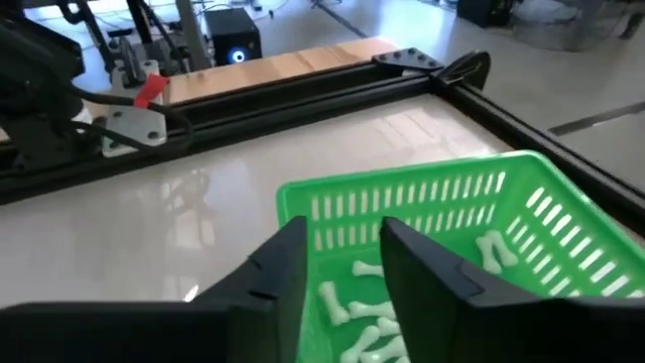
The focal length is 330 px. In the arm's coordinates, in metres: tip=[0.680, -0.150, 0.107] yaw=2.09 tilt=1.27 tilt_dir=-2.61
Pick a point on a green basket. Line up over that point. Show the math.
Green basket: at (524, 218)
Spot straight below the gripper: (348, 354)
Error right in the image ≈ 0.106 m
Error up in the image ≈ 0.061 m
Image right, in the arm's axes = (cos(yaw), sin(yaw)) = (cos(2.09), sin(2.09)) = (-0.496, 0.868)
Image up, in the arm's axes = (-sin(yaw), cos(yaw)) = (-0.868, -0.496)
Move = error right × image right + error up × image up = 0.106 × (-0.496, 0.868) + 0.061 × (-0.868, -0.496) = (-0.106, 0.062) m
Goal = tip + move = (0.680, -0.150) + (-0.106, 0.062) = (0.574, -0.088) m
Length of the move = √((-0.106)² + 0.062²) = 0.123 m
Lined up before the move (within 0.02 m)? 0.123 ≥ 0.02, so no
